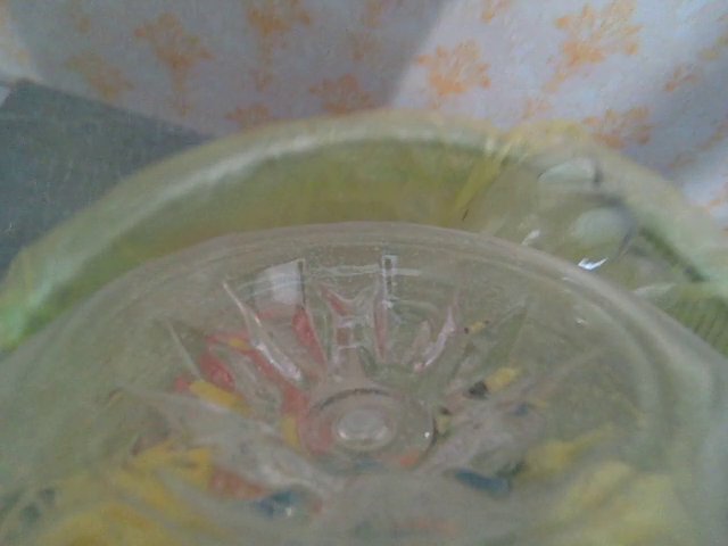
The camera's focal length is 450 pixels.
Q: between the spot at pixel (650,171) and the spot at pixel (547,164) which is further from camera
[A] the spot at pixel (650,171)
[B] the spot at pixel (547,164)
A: A
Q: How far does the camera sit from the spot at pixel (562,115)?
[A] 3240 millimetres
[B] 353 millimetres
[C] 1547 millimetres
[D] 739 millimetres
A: B
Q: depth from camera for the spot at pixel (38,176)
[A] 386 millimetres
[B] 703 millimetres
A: A
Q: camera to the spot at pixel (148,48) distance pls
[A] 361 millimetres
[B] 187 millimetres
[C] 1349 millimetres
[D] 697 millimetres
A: A
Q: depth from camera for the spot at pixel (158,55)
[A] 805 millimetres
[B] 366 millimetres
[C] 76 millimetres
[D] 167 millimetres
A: B
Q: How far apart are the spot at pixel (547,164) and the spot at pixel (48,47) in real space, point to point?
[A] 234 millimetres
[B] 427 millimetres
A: B
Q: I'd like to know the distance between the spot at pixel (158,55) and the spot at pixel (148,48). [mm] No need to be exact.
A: 9 millimetres.
